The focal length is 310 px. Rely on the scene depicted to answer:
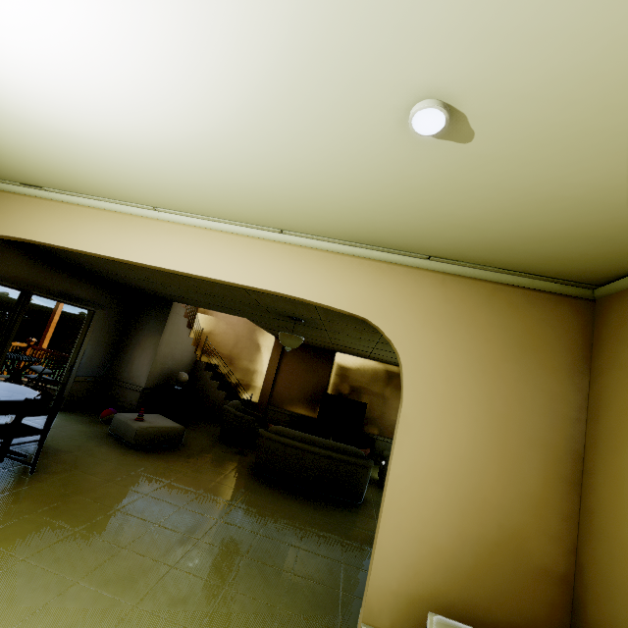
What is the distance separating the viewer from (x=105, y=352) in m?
7.20

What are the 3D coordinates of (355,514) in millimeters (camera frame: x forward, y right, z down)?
(4910, 652, 3138)

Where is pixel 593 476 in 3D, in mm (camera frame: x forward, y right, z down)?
(1650, 1467, 854)

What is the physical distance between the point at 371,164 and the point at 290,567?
373 centimetres

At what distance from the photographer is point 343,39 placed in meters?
0.87

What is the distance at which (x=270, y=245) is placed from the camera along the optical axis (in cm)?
225

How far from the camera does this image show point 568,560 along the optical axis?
1648mm

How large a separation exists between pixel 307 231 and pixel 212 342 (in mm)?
9097

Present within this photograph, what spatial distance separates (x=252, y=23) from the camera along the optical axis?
2.92 feet

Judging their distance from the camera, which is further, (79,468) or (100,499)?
(79,468)

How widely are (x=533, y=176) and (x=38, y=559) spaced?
4085 mm

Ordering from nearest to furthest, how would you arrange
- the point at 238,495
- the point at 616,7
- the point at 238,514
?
1. the point at 616,7
2. the point at 238,514
3. the point at 238,495

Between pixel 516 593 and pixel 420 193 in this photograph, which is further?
pixel 516 593

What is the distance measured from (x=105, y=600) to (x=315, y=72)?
3.45 m

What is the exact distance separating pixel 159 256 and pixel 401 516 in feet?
7.69

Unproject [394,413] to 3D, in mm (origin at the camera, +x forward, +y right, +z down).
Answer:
(9297, 2397, 2949)

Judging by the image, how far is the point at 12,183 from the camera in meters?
2.56

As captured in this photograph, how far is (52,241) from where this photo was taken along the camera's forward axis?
2469 millimetres

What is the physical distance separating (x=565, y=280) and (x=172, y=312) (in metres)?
7.63

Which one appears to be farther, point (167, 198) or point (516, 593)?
point (167, 198)

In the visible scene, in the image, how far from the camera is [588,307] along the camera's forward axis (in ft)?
6.28

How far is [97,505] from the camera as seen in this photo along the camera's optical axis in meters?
3.40

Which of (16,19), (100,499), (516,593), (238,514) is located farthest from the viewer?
(238,514)
